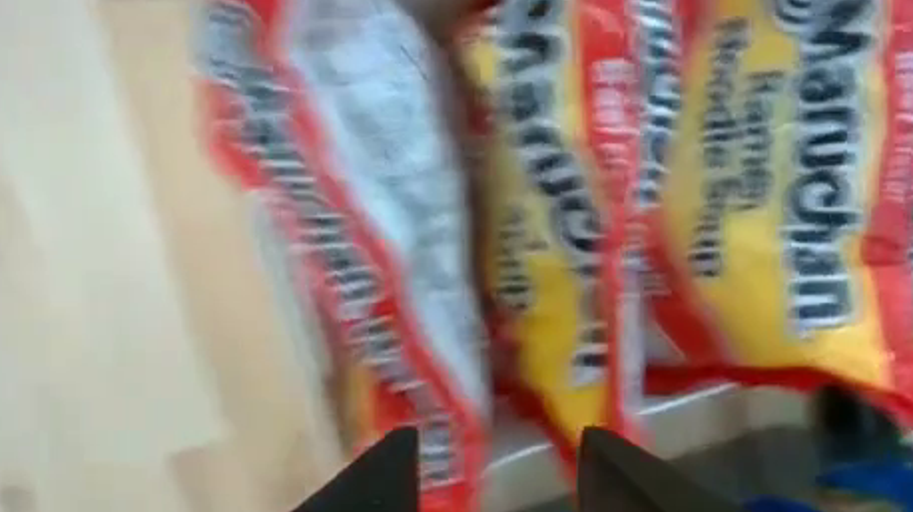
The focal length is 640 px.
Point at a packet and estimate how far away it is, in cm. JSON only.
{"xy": [798, 150], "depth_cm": 14.2}
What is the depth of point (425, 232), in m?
0.139
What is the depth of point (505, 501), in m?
0.244
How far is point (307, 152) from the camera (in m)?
0.131
